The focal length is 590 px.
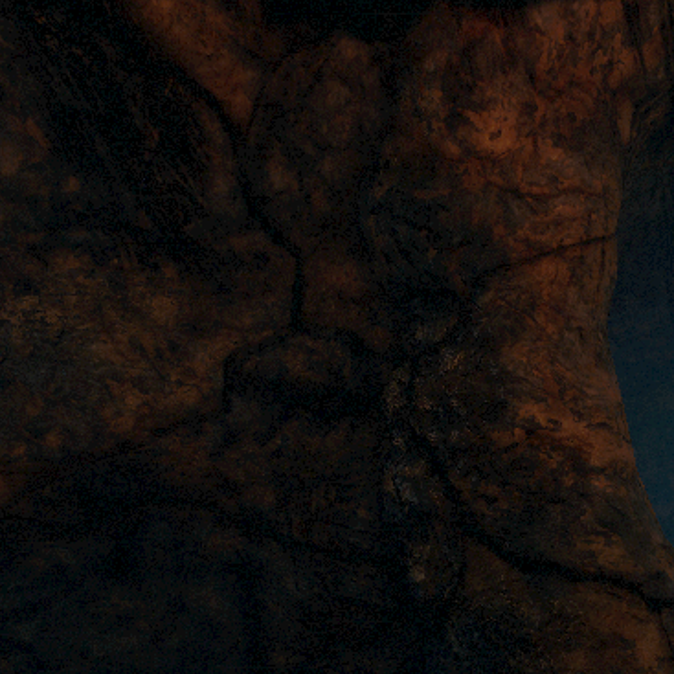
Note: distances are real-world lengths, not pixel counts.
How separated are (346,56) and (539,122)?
4.36ft

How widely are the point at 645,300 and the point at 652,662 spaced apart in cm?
692

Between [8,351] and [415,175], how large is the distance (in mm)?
3035

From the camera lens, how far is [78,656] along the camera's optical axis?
11.6ft

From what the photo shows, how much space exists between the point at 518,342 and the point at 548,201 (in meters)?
0.95

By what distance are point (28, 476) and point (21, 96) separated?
92.4 inches

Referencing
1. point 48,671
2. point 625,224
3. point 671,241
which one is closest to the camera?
point 48,671

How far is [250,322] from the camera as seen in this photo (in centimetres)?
455

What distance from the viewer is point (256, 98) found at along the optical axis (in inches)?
158

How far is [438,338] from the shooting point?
168 inches

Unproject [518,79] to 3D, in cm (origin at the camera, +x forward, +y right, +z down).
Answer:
(398, 114, -156)

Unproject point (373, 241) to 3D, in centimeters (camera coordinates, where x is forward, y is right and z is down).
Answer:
(450, 27, -66)

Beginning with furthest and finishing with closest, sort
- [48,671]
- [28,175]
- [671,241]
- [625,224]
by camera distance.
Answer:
[671,241], [625,224], [28,175], [48,671]

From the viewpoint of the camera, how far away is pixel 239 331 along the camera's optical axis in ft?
14.8

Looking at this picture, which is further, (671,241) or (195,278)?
(671,241)

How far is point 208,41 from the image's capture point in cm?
398

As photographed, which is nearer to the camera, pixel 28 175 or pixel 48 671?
pixel 48 671

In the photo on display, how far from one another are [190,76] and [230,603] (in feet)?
11.8

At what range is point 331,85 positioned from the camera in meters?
4.24

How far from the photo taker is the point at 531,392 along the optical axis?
140 inches

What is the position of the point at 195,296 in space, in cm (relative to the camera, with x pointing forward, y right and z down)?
(435, -101, -26)

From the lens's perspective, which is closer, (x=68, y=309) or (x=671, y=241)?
(x=68, y=309)

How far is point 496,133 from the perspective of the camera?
398cm
